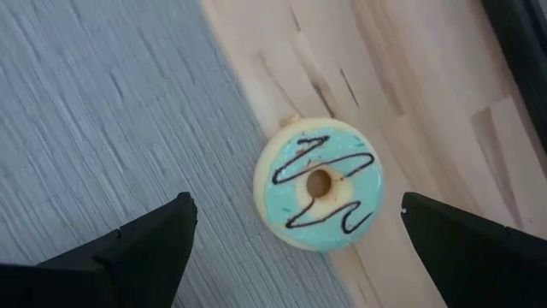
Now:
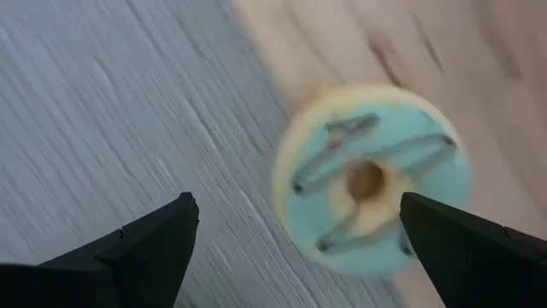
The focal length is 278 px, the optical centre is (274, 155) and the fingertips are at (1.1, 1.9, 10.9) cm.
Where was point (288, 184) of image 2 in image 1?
[269, 178]
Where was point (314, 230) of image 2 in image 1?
[284, 214]
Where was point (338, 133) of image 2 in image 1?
[304, 147]
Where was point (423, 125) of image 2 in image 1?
[356, 144]
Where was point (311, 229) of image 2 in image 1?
[282, 214]
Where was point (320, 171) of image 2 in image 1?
[291, 171]
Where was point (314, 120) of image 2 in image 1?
[288, 137]
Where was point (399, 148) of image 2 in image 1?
[341, 158]
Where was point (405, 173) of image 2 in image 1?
[345, 176]
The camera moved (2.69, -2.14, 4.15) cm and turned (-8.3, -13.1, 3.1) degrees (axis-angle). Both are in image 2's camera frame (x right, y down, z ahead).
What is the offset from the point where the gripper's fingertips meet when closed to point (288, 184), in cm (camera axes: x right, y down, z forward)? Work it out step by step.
Same point in image 1: (269, 178)
Lens distortion: small
Without the rotation = (269, 178) rotated by (8.3, 13.1, -3.1) degrees = (334, 136)
Parallax in y = 136 - 184 = -48 px
Pixels from centre = 136 - 155 = -19 px
Depth = (focal length * move down - pixels from centre * move ahead) / parallax = (278 * (-2.14) - (-19) * 4.15) / (-48) = (-594.92 - (-78.85)) / (-48) = -516.07 / (-48) = 10.8 cm
Right of the camera = (x - centre x) * depth / focal length = (288 - 274) * 10.8 / 278 = 0.5 cm
Down from the camera = (y - centre y) * depth / focal length = (184 - 155) * 10.8 / 278 = 1.1 cm
From the fingertips = (right, down, depth) - fingertips = (0.5, 1.1, 10.8) - (1.1, 1.9, 10.9) = (-0.6, -0.8, -0.1) cm
Is that point where the fingertips would close? yes
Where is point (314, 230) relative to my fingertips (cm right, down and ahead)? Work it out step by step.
Same point in image 1: (284, 214)
Lens distortion: small
Without the rotation = (284, 214) rotated by (8.3, 13.1, -3.1) degrees = (351, 172)
Parallax in y = 172 - 230 = -58 px
Pixels from centre = 172 - 155 = 17 px
Depth = (focal length * move down - pixels from centre * move ahead) / parallax = (278 * (-2.14) - 17 * 4.15) / (-58) = (-594.92 - 70.55) / (-58) = -665.47 / (-58) = 11.5 cm
Right of the camera = (x - centre x) * depth / focal length = (314 - 274) * 11.5 / 278 = 1.7 cm
Down from the camera = (y - centre y) * depth / focal length = (230 - 155) * 11.5 / 278 = 3.1 cm
From the fingertips = (right, down, depth) - fingertips = (1.7, 3.1, 11.5) - (1.1, 1.9, 10.9) = (0.6, 1.2, 0.6) cm
Is that point where the fingertips would close? maybe
